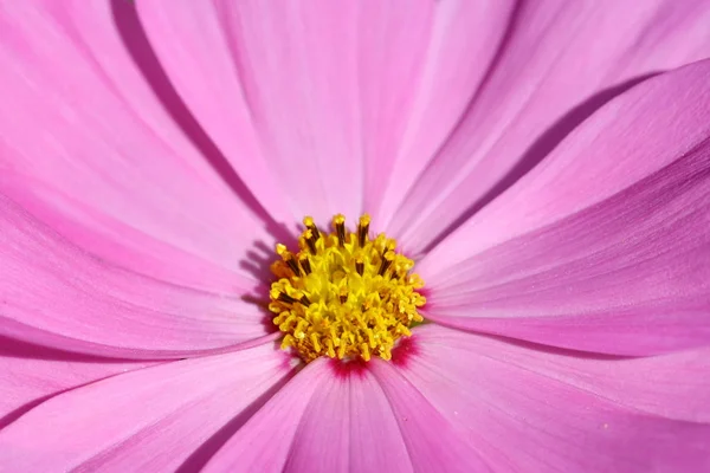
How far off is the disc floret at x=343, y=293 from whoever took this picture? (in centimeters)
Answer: 12.2 cm, roughly.
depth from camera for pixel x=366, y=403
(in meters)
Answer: Looks like 0.115 m.
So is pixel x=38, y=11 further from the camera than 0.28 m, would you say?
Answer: no
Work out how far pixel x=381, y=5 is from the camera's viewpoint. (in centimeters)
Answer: It's about 12.6 cm away.
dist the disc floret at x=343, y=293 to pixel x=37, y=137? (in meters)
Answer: Straight line: 0.030 m.
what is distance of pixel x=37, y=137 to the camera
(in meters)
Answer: 0.116 m, roughly.
